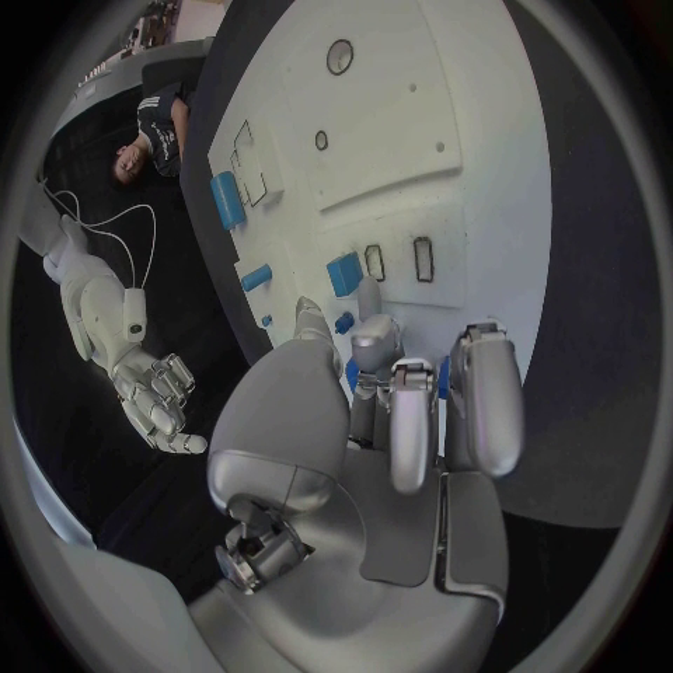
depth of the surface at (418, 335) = 0.153 metres
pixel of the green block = not in frame
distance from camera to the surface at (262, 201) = 0.171 metres
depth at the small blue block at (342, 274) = 0.137 metres
